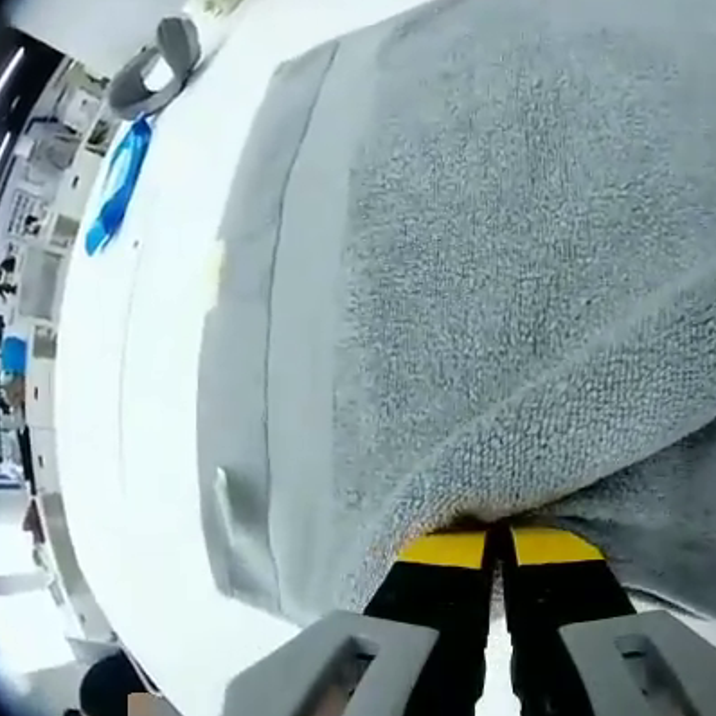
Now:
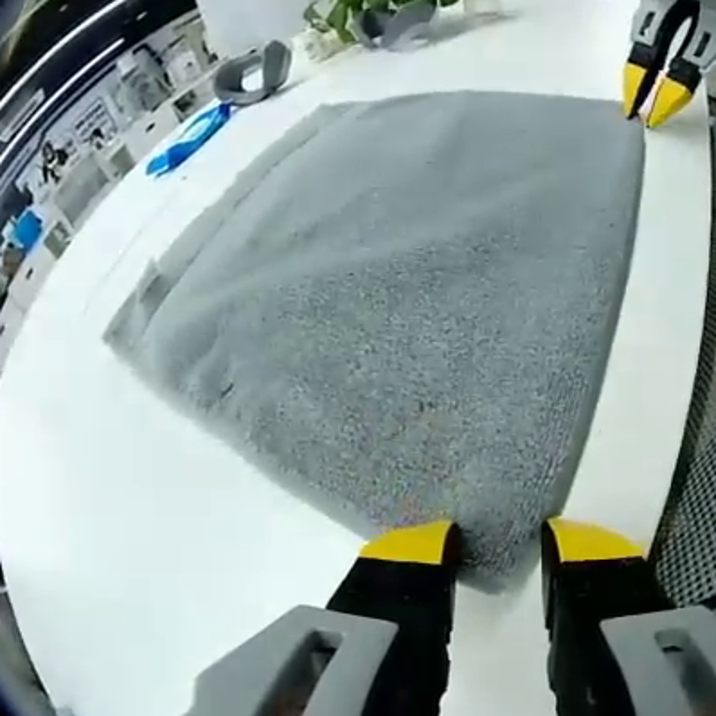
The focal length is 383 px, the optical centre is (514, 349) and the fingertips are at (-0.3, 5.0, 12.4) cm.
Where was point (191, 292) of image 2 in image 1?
[294, 476]
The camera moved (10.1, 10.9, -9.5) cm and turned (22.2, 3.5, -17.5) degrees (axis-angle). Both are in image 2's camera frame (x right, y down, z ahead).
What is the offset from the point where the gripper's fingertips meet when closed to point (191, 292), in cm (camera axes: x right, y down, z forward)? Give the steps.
Match in image 1: (294, 476)
Lens distortion: too large to triangulate
Depth ≈ 20.0 cm
Right of the camera ≈ -23.4 cm
Down from the camera ≈ -4.2 cm
From the fingertips = (right, down, depth) - fingertips = (-23.4, -4.2, 20.0) - (-0.3, 5.0, 12.4) = (-23.1, -9.2, 7.6) cm
Between the fingers? no
